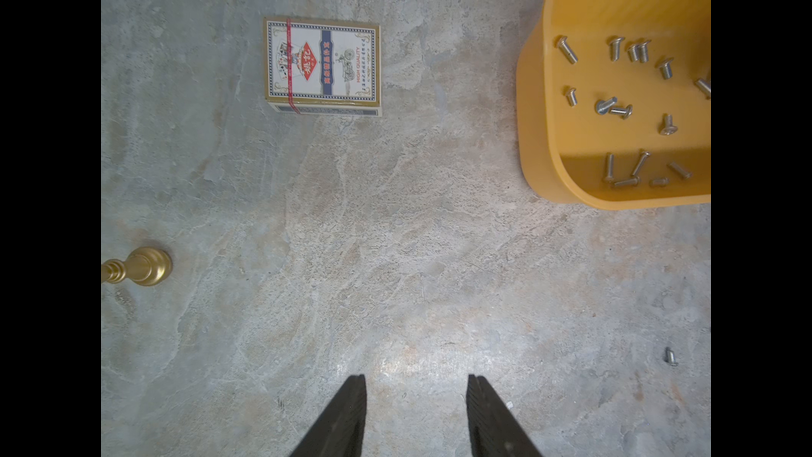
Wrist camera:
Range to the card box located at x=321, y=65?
About 20.4 centimeters.
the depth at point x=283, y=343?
Close to 22.2 centimeters.
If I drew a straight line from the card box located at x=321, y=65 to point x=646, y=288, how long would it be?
It comes to 34.6 centimeters.
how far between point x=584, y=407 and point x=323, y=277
Looks like 27.5 centimeters.
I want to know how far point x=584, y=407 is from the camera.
I'd estimate 23.3 centimeters.
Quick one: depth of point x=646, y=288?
Roughly 23.5 centimeters.
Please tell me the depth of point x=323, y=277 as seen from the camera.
About 22.3 centimeters from the camera.
